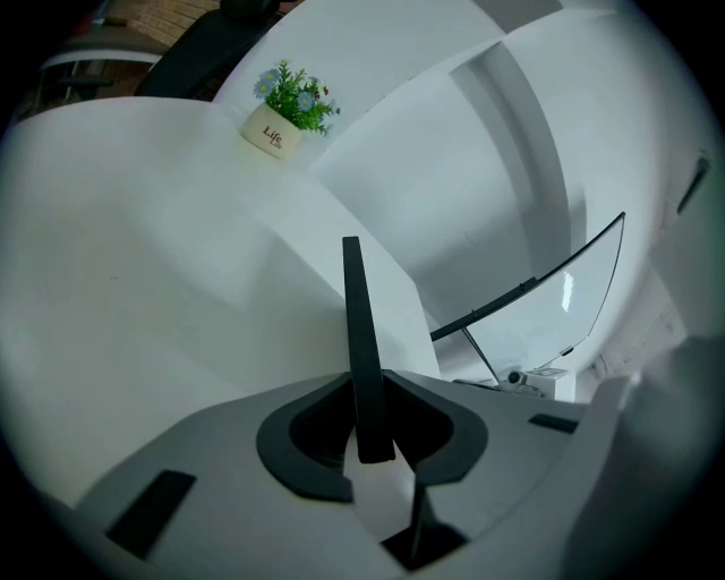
Ranking the point at (x=259, y=304) and the point at (x=329, y=281) by depth, the farther comes out as the point at (x=329, y=281).
The point at (x=346, y=148) lies at a distance from the point at (x=259, y=304) of about 22 inches.
Checking the point at (x=475, y=327) against the point at (x=221, y=177), the one with less depth is the point at (x=221, y=177).
